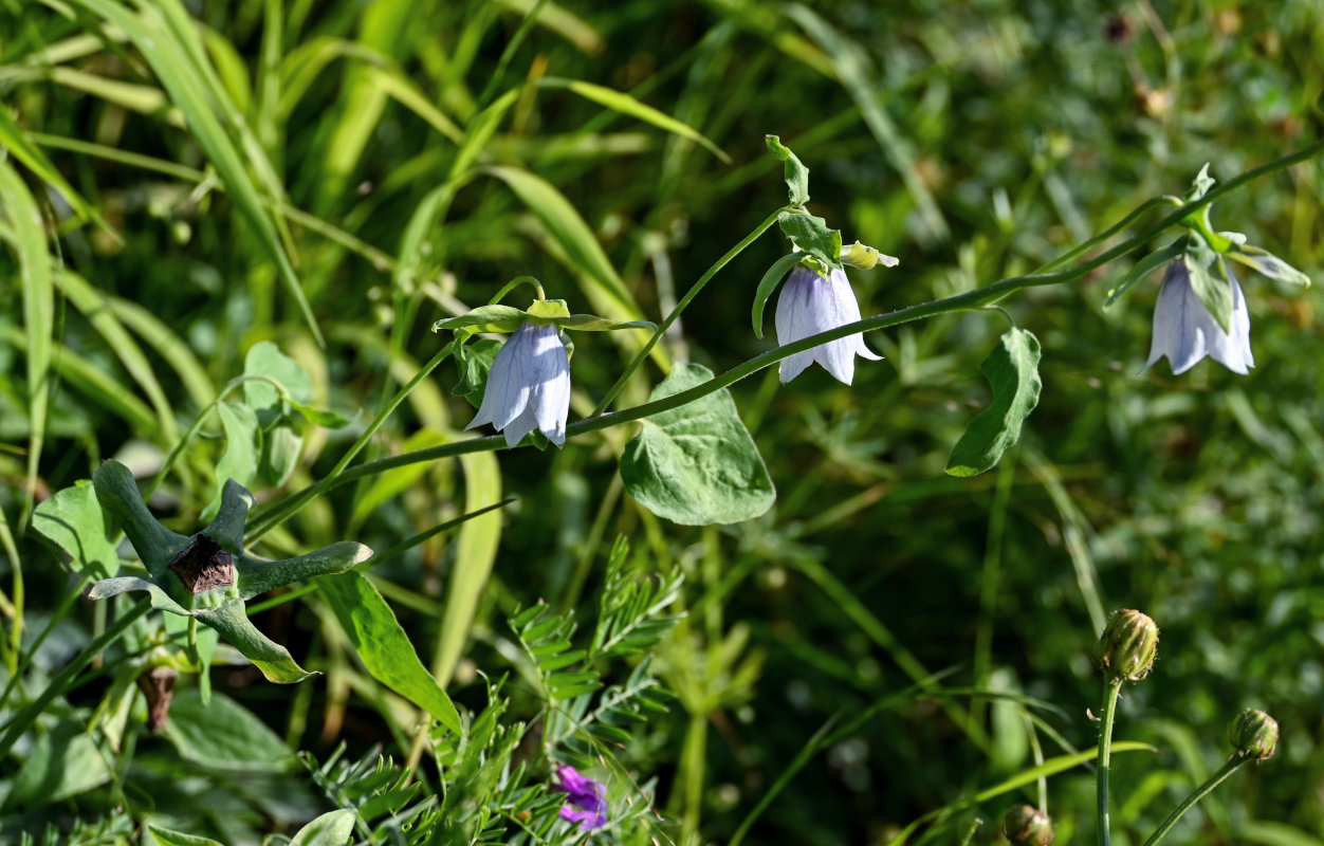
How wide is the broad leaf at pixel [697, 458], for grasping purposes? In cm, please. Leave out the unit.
2.6
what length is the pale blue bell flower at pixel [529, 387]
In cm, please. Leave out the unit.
2.2
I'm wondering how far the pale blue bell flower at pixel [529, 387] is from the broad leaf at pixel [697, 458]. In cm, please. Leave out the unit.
4.7
